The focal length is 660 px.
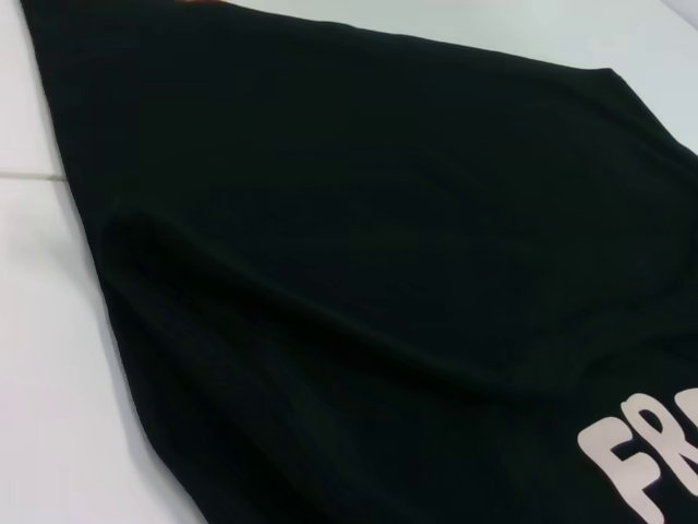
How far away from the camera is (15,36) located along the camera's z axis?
339mm

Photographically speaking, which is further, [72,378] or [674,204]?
[674,204]

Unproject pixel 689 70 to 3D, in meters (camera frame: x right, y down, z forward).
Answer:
(0.405, -0.228, 0.780)

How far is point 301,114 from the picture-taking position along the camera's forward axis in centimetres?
37.9

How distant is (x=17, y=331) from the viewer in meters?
0.228

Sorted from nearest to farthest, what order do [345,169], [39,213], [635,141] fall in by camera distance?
[39,213] < [345,169] < [635,141]

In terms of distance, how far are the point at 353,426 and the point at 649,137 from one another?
16.75 inches

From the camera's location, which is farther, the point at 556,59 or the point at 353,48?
the point at 556,59

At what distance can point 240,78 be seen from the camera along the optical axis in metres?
0.381

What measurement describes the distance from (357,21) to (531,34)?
0.223 metres

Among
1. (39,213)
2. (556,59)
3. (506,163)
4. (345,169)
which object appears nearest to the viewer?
(39,213)

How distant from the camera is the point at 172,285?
0.830 ft

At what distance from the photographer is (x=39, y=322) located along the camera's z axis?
0.233 metres

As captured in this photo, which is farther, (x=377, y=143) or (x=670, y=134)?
(x=670, y=134)

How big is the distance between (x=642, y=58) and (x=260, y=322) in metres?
0.655

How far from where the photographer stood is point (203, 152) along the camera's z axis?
32.3cm

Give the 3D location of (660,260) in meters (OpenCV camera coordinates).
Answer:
(0.197, -0.004, 0.415)

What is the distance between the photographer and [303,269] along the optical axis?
0.949 feet

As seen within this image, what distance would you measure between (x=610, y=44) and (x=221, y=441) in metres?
0.678

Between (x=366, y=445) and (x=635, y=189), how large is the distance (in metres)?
0.333

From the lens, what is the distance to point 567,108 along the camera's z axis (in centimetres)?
52.9

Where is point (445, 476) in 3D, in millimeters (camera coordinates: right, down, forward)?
(36, 74, 235)

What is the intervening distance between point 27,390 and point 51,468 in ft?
0.095
